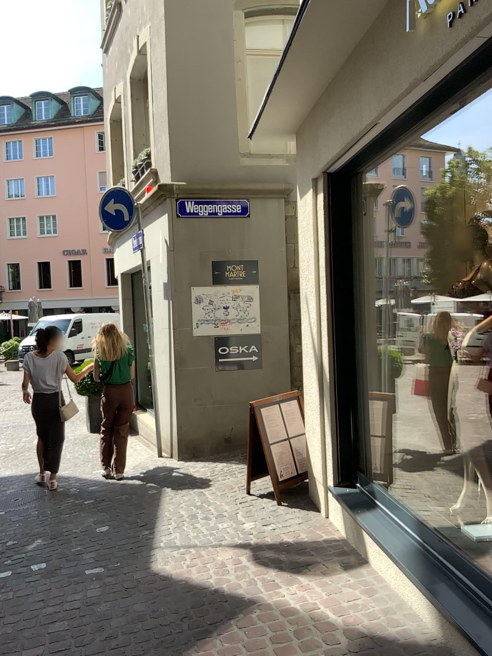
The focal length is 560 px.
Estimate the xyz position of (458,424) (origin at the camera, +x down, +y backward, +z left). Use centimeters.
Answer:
(57, -331, -127)

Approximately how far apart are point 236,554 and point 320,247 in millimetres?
2158

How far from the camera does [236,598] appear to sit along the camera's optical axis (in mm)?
2937

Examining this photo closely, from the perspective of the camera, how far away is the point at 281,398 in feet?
15.9

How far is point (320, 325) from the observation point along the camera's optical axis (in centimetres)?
405

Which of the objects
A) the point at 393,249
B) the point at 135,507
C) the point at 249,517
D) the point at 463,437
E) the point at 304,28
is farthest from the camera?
the point at 135,507

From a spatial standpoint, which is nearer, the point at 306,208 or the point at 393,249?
the point at 393,249

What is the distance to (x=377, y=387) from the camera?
3.95m

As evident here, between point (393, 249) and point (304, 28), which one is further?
point (393, 249)

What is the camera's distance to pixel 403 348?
12.9 ft

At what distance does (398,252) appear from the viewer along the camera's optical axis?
12.8 feet

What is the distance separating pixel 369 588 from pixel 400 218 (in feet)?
7.83

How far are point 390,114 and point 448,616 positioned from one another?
2.32 meters

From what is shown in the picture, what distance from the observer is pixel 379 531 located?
319cm

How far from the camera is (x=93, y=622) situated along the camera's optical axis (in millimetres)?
2850

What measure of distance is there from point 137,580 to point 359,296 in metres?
2.34

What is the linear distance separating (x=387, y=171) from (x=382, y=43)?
1.32 meters

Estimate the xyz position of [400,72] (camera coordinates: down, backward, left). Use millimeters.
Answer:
(-1135, -2471, -689)

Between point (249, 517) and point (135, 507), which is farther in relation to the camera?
point (135, 507)

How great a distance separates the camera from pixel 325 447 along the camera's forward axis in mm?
4079

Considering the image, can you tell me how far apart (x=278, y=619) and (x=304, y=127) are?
3498mm

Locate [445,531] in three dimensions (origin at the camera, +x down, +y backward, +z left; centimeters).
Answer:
(103, -283, -102)

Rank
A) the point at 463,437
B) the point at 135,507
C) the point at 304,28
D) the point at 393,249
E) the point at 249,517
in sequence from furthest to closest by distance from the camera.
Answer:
the point at 135,507, the point at 249,517, the point at 393,249, the point at 463,437, the point at 304,28
